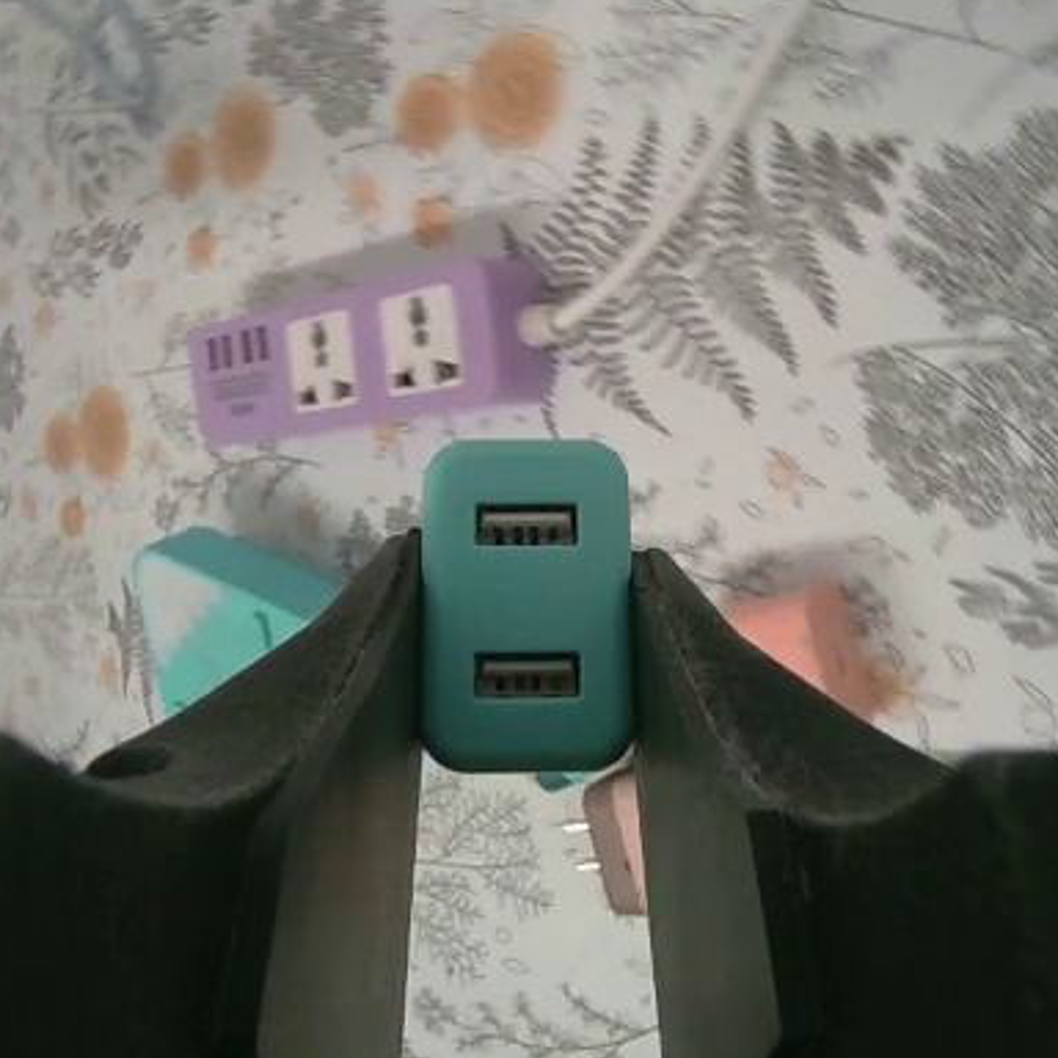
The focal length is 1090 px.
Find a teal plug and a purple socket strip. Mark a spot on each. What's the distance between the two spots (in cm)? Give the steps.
Teal plug: pixel (524, 679), depth ≈ 12.8 cm
Purple socket strip: pixel (414, 345), depth ≈ 36.4 cm
Gap across the image ≈ 7.0 cm
Depth gap = 36.4 − 12.8 = 23.6 cm
Distance = √(gap across the image² + depth gap²) = √(7.0² + 23.6²) = 24.6 cm
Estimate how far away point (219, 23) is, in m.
0.465
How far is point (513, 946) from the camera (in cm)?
39.4
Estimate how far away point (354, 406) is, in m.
0.384
